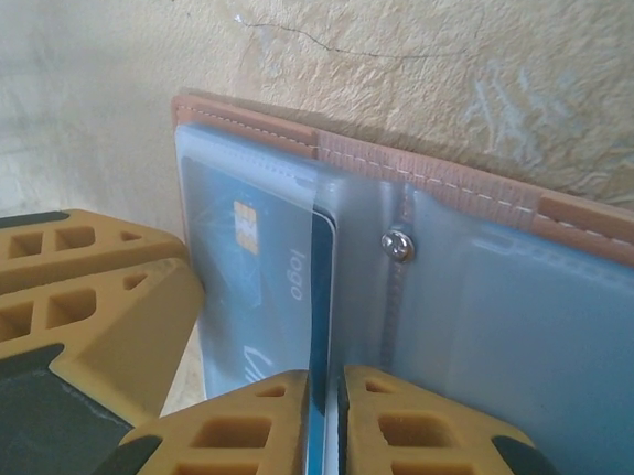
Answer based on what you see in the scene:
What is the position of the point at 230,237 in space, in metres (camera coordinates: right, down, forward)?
(-0.021, 0.000, 0.105)

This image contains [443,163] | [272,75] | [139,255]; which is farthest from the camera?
[139,255]

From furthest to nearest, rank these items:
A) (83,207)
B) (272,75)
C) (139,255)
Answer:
(83,207)
(139,255)
(272,75)

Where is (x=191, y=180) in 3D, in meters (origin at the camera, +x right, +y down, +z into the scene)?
(-0.032, -0.015, 0.112)

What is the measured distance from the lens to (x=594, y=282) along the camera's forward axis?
2.14 inches

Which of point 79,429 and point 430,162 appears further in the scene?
point 79,429

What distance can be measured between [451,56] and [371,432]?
0.06m

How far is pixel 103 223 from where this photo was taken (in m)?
0.13

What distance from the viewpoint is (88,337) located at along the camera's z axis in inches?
3.62

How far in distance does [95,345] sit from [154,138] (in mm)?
77

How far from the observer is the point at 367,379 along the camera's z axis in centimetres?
8.4

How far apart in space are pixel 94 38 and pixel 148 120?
41 mm

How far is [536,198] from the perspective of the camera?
0.06 meters

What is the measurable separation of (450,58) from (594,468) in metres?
0.06

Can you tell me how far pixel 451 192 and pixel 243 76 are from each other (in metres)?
0.06

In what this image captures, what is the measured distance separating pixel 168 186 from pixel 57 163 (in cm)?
13.2

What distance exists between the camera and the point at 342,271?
0.08 m

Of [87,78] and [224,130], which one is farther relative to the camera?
[87,78]

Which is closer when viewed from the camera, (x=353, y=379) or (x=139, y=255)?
(x=353, y=379)

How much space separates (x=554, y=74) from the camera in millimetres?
55

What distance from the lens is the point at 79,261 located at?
115 millimetres

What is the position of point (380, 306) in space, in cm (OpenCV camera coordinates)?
(1.2, 1.3, 8.2)

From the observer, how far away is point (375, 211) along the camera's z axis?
7.6 centimetres
